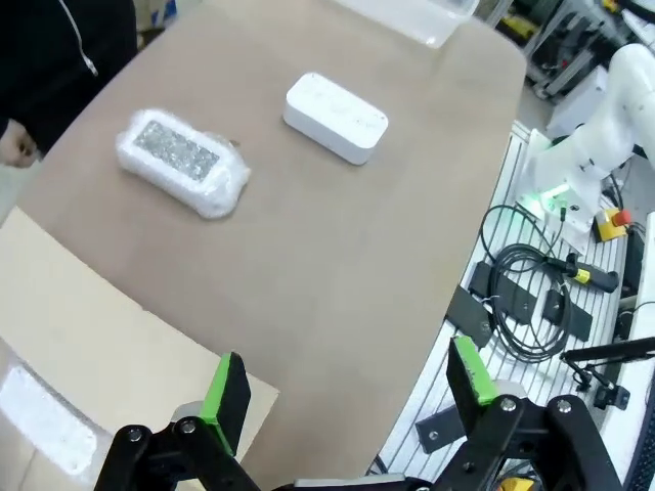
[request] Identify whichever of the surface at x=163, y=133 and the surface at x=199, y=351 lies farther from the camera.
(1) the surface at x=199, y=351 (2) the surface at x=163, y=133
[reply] 2
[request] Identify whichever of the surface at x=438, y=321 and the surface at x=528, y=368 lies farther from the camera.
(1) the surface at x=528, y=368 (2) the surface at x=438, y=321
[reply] 1
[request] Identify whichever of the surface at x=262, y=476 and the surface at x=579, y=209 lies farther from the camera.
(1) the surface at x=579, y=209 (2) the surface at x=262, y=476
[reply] 1
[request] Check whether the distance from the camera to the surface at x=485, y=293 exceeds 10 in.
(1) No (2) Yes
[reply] 2
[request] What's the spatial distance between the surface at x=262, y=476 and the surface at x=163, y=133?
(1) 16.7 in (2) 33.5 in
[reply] 1
